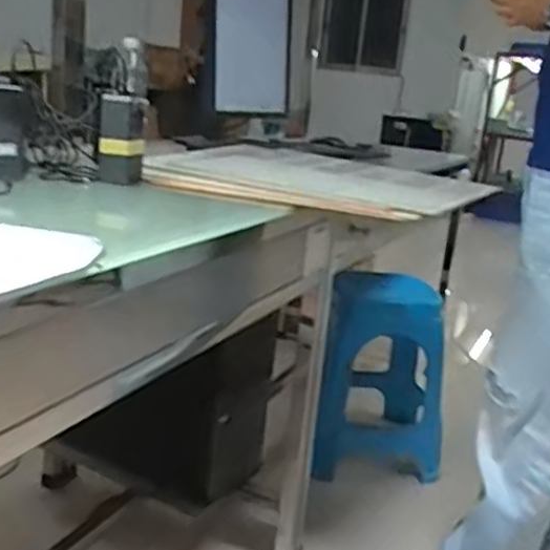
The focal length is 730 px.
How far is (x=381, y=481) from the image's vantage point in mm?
1827

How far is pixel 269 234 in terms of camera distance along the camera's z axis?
1115 mm

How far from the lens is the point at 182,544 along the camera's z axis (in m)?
1.42

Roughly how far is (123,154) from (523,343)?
28.06 inches

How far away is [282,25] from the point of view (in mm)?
1966

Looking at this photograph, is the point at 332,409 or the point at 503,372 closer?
the point at 503,372

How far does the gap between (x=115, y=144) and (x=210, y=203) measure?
0.588 feet

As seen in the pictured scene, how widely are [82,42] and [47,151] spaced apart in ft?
1.47

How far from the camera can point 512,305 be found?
125.7cm

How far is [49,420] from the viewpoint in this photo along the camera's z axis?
66.8 cm

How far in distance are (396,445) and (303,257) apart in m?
0.84

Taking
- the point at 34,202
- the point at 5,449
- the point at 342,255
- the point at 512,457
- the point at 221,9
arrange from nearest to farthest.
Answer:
the point at 5,449, the point at 34,202, the point at 512,457, the point at 342,255, the point at 221,9

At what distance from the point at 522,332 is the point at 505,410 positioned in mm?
134

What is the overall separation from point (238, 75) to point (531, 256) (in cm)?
91.4

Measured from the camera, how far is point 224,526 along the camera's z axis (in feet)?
4.68

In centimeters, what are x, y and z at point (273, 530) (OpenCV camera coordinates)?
(-0.3, 50.2, 143.9)

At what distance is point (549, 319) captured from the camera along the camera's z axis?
3.841ft

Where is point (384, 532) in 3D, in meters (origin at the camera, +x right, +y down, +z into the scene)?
(0.272, 0.640, 1.814)

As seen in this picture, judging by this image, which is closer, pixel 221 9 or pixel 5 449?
pixel 5 449

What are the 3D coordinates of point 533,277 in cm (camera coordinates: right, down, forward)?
(42.5, 0.4, 119.7)

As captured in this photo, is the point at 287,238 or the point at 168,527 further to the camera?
the point at 168,527

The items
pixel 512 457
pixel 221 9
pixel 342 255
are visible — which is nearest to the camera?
pixel 512 457

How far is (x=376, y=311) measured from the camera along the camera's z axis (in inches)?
73.66
